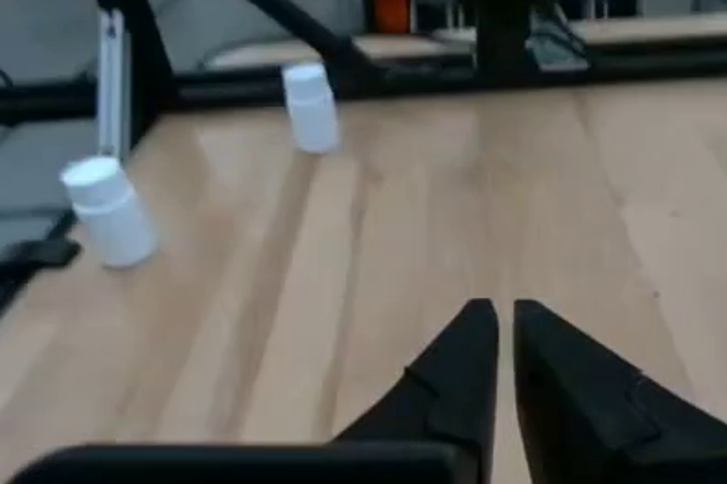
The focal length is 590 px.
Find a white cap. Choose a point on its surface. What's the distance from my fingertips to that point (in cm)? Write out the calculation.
Where the fingertips would meet: pixel (499, 322), depth ≈ 10.9 cm
White cap: pixel (94, 179), depth ≈ 38.4 cm
Forward = object depth - fingertip depth = 38.4 - 10.9 = 27.5 cm
Right of the fingertips ≈ -23.7 cm
Down from the fingertips ≈ -4.6 cm
Total distance = √(forward² + right² + down²) = √(27.5² + (-23.7)² + (-4.6)²) = 36.6 cm
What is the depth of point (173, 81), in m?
0.613
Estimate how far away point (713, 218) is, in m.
0.419
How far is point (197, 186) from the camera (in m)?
0.502
